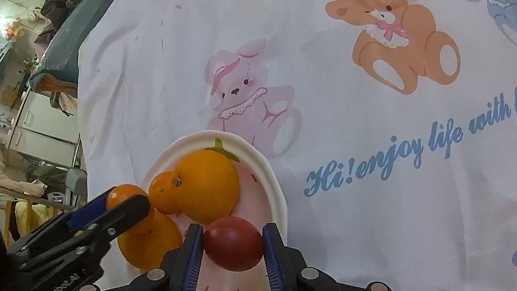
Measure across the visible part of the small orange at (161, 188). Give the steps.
True size ≈ 4.2 cm
Edges: (159, 173), (166, 214)
Apparent size = √((166 - 159)² + (214 - 173)²) = 42 px
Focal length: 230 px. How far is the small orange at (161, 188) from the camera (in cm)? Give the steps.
Depth = focal length × true size / apparent size = 230 × 4.2 / 42 = 23.0 cm
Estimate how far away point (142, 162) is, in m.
0.29
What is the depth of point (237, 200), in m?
0.20
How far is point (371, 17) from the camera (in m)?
0.14
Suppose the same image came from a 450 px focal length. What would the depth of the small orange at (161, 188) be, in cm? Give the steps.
Depth = focal length × true size / apparent size = 450 × 4.2 / 42 = 45.0 cm
